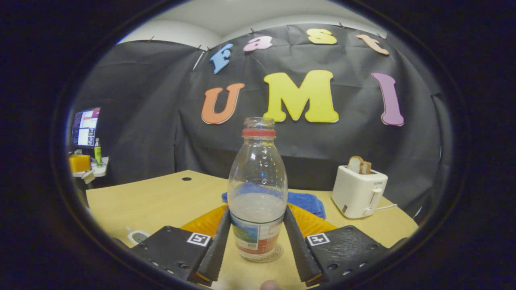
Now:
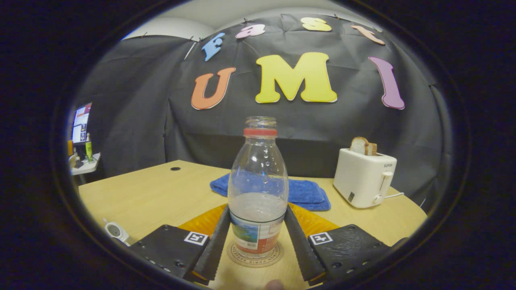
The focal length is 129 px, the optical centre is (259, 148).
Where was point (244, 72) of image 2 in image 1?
[253, 89]
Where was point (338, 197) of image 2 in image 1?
[333, 208]
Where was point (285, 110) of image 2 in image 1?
[290, 130]
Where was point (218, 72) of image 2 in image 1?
[227, 87]
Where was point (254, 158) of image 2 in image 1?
moved
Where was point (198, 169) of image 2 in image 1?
[209, 180]
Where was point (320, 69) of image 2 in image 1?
[324, 89]
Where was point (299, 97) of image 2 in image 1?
[303, 117]
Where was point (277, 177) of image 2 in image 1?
moved
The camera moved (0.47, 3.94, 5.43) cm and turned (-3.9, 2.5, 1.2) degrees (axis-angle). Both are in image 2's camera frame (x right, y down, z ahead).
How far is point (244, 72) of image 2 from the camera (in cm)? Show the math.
Same point in image 1: (253, 89)
Lens distortion: too large to triangulate
Depth ≈ 52.2 cm
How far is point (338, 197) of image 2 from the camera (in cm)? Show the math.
Same point in image 1: (333, 208)
Lens distortion: too large to triangulate
Depth ≈ 31.8 cm
